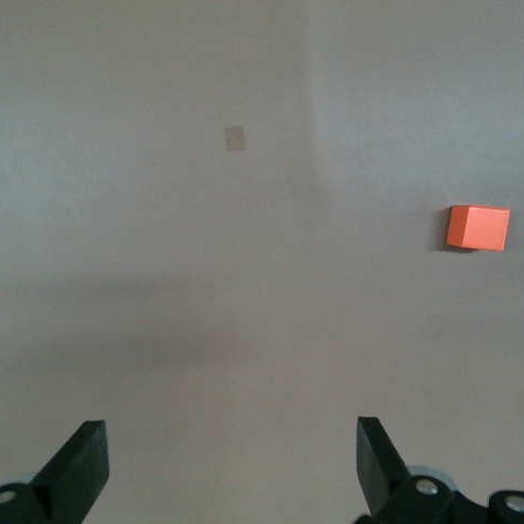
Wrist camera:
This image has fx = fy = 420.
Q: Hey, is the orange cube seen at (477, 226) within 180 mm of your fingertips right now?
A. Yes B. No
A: B. No
